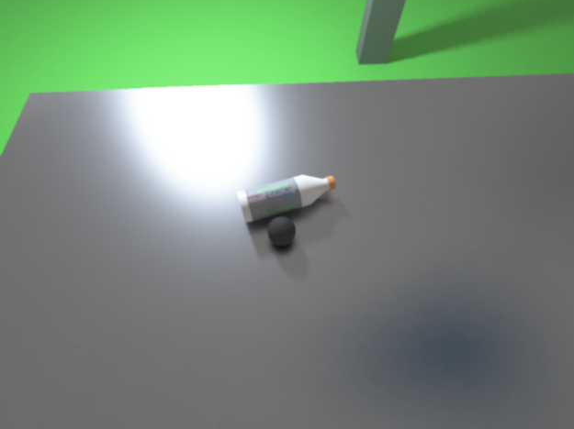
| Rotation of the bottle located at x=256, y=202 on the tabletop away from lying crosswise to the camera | 17 degrees |
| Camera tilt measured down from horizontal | 63 degrees |
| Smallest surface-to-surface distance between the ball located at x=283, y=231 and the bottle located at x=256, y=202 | 1.3 cm |
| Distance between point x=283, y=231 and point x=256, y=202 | 8.0 cm |
